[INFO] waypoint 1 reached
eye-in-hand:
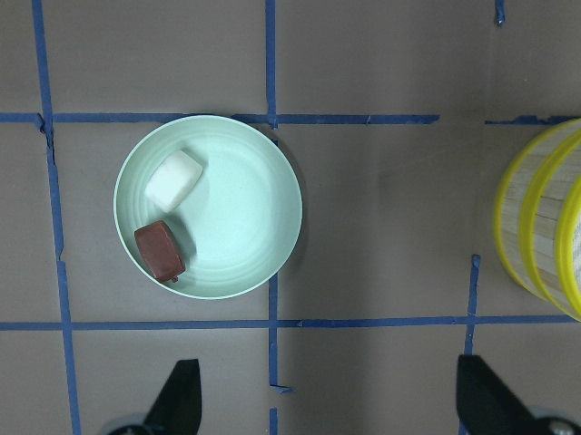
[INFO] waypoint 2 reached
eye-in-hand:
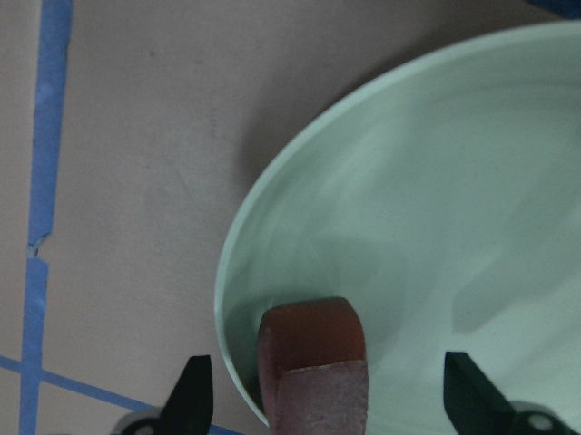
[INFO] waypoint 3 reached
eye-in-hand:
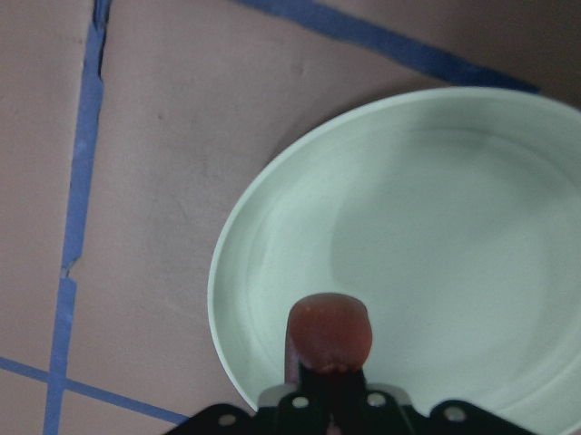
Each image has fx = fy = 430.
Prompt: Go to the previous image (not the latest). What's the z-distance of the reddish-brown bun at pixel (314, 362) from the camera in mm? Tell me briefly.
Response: Looks like 149 mm.

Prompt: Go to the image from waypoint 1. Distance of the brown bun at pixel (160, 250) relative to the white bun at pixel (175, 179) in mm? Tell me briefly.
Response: 78 mm or so.

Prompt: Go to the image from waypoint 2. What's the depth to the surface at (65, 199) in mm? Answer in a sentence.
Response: That's 185 mm.

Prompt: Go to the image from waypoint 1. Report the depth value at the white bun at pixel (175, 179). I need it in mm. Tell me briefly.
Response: Estimated at 453 mm.

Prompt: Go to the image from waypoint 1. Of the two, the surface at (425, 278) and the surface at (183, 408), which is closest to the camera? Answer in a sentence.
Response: That would be the surface at (183, 408).

